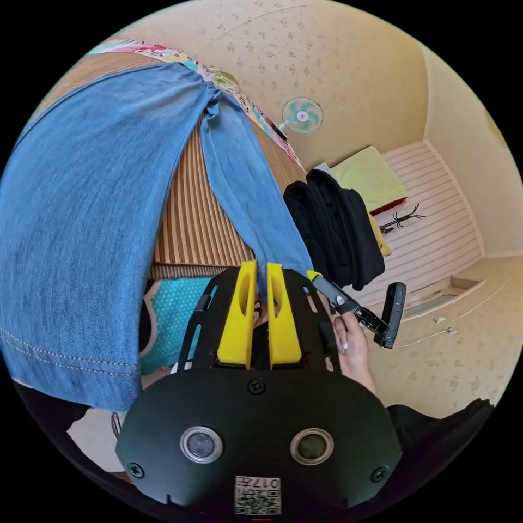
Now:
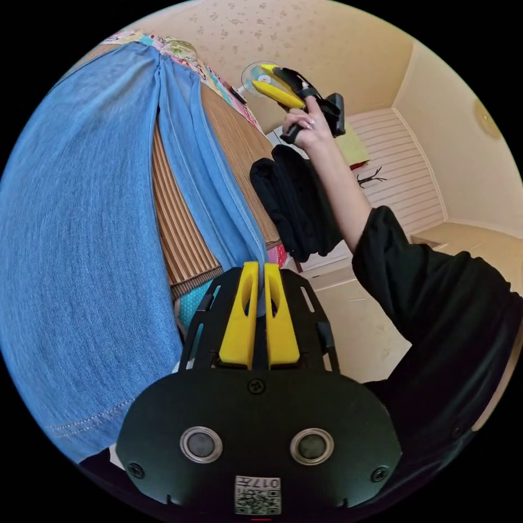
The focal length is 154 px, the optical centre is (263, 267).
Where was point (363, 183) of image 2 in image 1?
[401, 221]
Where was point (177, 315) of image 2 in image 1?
[151, 297]
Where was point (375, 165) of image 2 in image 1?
[413, 203]
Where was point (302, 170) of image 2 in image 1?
[336, 196]
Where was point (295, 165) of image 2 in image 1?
[329, 190]
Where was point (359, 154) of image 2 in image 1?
[396, 191]
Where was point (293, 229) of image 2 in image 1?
[326, 257]
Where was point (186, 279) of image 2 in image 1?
[177, 264]
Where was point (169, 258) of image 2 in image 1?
[166, 238]
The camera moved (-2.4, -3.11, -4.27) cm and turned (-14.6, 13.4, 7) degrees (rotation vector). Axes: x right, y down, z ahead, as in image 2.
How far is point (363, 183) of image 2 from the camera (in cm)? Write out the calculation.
Same point in image 1: (401, 221)
Lens distortion: too large to triangulate
Depth by eye ≈ 168.9 cm
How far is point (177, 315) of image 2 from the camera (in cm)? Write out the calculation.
Same point in image 1: (151, 297)
Lens distortion: too large to triangulate
Depth by eye ≈ 12.0 cm
